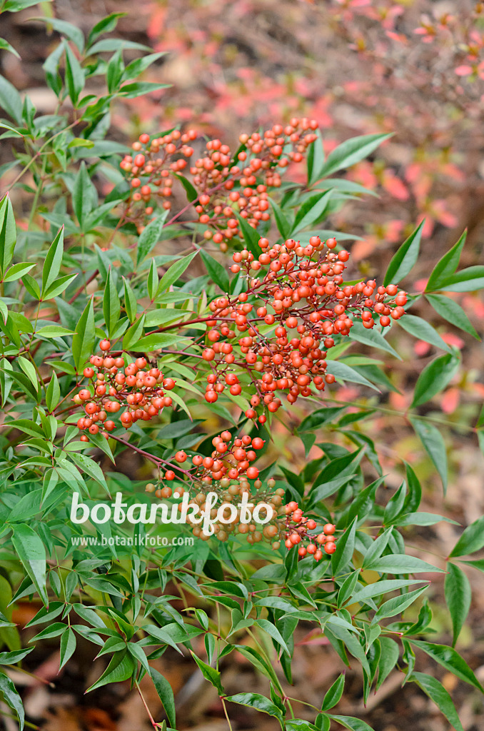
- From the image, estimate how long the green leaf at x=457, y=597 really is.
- ~66 mm
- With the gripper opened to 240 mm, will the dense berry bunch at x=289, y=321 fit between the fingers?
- yes
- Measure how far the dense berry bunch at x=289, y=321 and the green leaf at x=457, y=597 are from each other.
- ~280 mm
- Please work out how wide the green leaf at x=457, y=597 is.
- ~21 mm
